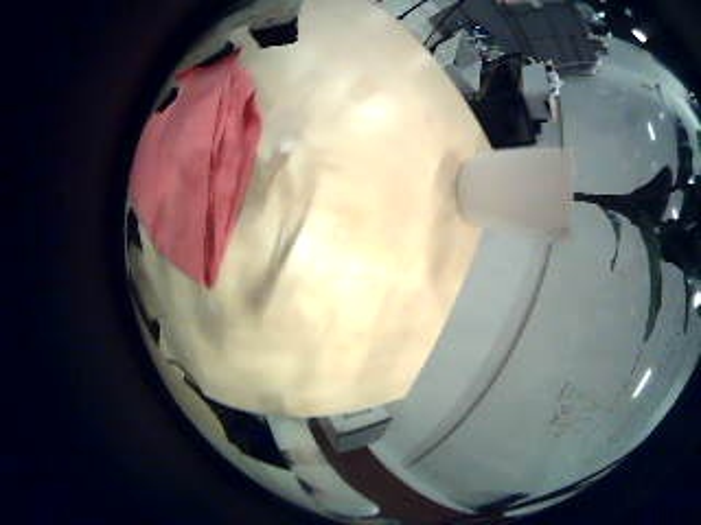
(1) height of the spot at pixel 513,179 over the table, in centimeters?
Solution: 11.6 cm
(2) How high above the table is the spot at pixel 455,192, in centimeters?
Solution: 0.0 cm
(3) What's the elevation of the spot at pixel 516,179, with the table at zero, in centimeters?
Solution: 12.1 cm
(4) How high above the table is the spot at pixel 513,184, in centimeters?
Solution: 11.7 cm
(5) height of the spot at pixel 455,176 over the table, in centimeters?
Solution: 0.0 cm
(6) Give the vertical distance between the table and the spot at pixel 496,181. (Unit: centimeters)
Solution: 8.9 cm
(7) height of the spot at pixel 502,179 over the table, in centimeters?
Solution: 9.8 cm
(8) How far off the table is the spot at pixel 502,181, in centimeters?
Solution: 9.8 cm
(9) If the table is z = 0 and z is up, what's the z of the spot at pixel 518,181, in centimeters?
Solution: 12.6 cm
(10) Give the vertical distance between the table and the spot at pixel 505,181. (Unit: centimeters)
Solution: 10.3 cm
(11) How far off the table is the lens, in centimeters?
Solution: 20.3 cm
